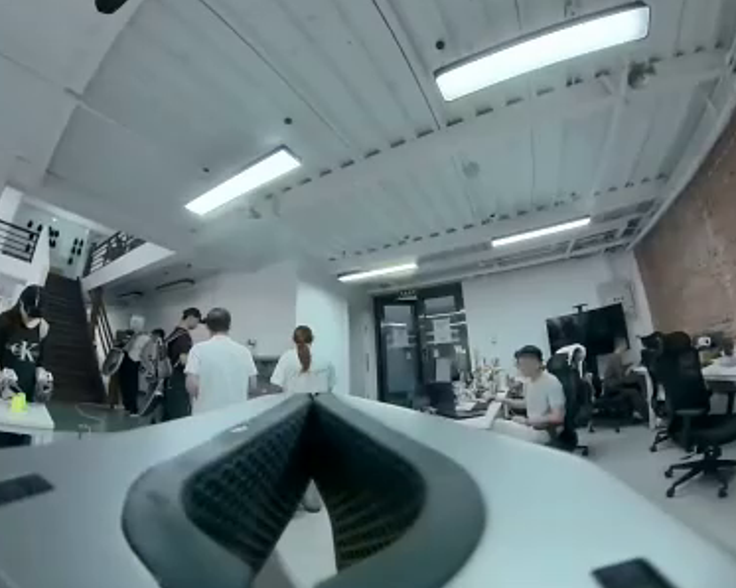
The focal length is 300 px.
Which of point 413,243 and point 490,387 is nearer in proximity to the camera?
point 490,387

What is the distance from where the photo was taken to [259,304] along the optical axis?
4.366 metres

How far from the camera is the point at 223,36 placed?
3.998 feet

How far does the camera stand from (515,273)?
4973 mm

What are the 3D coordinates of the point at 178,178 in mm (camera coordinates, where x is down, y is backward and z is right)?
(-1143, -2471, -1910)

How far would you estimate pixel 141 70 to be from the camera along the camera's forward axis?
1.257 metres

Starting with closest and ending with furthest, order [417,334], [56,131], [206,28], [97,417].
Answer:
[206,28], [56,131], [97,417], [417,334]

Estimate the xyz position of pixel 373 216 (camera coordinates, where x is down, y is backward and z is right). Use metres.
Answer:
(-0.980, -3.681, 0.088)

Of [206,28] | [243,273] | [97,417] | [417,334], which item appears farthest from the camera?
[417,334]

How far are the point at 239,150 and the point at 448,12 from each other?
1942 millimetres

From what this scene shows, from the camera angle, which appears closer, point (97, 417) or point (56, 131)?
point (56, 131)

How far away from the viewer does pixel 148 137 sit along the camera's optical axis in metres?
1.856

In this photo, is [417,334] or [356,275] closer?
[356,275]

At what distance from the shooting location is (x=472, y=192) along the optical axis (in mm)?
3298

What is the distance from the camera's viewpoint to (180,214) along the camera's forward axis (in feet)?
10.248

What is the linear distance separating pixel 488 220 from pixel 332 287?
8.782 ft

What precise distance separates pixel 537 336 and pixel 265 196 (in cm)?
457.4

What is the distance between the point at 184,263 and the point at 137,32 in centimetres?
382.8

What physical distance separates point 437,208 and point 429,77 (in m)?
1.940

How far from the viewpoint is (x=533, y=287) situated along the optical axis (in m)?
4.865

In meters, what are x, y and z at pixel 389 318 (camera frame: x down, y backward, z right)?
(0.450, -5.473, 0.395)

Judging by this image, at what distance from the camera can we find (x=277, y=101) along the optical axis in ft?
5.883

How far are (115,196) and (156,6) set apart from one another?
97.06 inches
